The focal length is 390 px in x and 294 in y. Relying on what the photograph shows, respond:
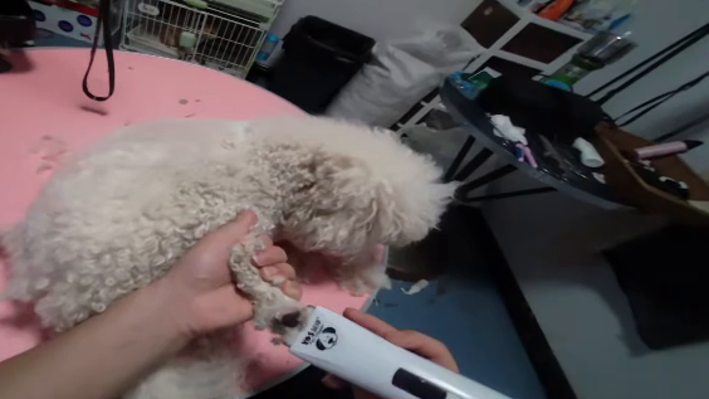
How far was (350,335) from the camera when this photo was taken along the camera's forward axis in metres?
0.28

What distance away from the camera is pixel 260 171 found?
37.3 centimetres

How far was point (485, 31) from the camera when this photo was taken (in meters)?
1.93

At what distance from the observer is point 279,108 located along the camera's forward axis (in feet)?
2.37

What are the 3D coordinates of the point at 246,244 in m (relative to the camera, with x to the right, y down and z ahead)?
(-0.081, 0.043, 0.285)

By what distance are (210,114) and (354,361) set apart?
53.2 centimetres

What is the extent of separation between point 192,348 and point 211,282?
5.35 inches

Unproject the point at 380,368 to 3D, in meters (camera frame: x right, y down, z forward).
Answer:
(0.011, 0.136, 0.265)

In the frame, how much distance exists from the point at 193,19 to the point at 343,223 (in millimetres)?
1745

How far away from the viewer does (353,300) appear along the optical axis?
50.0cm

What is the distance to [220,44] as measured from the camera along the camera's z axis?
1.85 metres

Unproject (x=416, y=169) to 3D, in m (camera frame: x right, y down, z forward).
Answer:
(0.054, -0.041, 0.415)

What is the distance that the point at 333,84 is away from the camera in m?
1.99

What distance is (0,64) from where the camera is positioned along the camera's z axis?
17.94 inches

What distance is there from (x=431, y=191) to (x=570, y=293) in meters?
1.49

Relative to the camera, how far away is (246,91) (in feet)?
2.37
